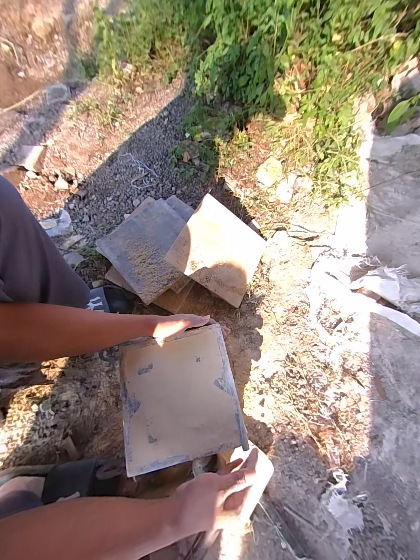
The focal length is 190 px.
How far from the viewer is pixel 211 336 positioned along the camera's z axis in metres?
0.423

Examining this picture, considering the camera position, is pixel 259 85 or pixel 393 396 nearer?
pixel 393 396

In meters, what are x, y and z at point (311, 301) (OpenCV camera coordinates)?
(0.304, 0.065, 0.580)

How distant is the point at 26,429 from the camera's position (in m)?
0.474

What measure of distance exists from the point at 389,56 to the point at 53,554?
133.6 cm

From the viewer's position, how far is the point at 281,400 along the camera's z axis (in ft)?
1.625

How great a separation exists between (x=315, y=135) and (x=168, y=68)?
676mm

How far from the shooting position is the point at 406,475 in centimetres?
44.4

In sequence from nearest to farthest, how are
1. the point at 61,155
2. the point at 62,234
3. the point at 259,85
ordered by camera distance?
the point at 259,85 → the point at 62,234 → the point at 61,155

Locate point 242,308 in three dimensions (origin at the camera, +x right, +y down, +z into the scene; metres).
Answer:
(0.096, 0.085, 0.577)

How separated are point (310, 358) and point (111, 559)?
0.509 meters

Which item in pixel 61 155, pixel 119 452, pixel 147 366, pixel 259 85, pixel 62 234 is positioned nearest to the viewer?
pixel 147 366

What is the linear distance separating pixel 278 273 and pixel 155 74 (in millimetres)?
986

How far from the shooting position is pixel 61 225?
0.682 m

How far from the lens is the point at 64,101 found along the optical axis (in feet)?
2.693

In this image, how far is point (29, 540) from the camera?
226 millimetres

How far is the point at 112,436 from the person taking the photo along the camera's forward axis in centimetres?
47.8

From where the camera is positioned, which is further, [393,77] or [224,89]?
[393,77]

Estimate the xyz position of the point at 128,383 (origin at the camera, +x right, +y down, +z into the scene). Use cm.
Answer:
(-16.7, 21.3, 39.9)

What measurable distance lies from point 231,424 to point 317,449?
25.3 cm

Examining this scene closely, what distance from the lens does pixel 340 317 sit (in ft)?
1.826

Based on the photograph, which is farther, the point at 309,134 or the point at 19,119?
the point at 19,119

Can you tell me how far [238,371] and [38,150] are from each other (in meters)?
1.068
